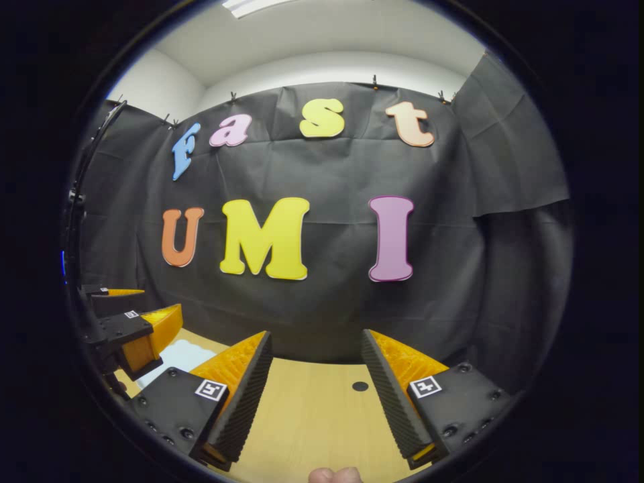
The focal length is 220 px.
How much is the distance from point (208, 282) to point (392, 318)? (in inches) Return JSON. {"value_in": 27.7}
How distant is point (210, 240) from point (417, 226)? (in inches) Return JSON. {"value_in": 29.5}
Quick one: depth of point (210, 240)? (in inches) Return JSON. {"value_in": 30.2}
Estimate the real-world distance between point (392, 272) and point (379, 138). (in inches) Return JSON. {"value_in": 21.5}
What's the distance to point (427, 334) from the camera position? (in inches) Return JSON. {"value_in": 27.3}
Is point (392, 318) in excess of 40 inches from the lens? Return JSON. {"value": false}
